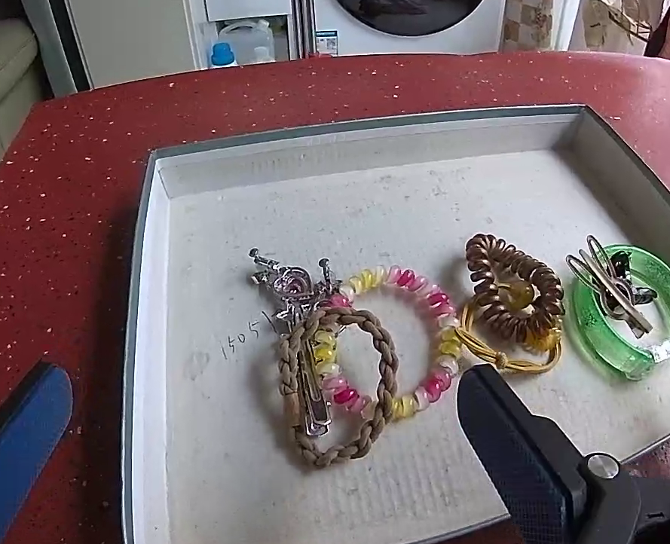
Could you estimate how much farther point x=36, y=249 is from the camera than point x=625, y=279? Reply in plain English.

Along the optical axis, point x=36, y=249 is offset behind point x=625, y=279 by 4.0 cm.

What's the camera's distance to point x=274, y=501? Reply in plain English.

Seen from the camera, point x=274, y=501 lies at a depth of 15.6 cm.

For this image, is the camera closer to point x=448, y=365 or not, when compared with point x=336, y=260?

yes

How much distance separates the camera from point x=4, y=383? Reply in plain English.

The range from the camera to point x=4, y=383 is 18.1 cm.

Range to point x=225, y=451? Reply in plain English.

The image puts point x=225, y=451 at a depth of 16.7 cm.

